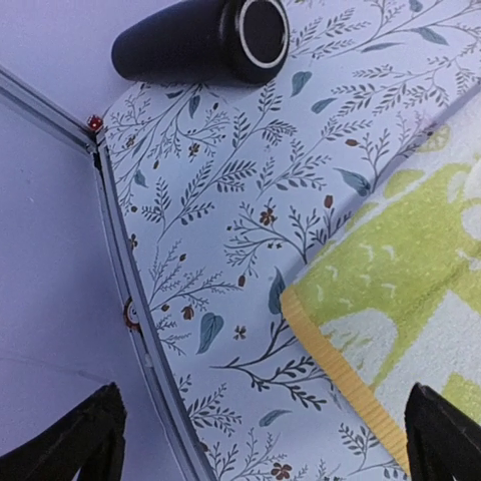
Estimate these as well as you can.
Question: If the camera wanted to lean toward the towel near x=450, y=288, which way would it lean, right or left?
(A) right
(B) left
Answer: (A) right

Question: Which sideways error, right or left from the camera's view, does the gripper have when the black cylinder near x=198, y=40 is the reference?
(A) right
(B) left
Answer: (A) right

